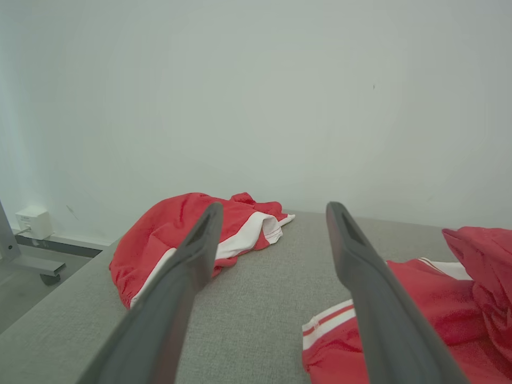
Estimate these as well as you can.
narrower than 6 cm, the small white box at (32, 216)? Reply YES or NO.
NO
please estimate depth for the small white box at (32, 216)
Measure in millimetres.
790 mm
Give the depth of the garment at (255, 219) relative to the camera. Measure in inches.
14.3 in
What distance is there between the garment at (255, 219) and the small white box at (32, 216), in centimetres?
84.8 cm
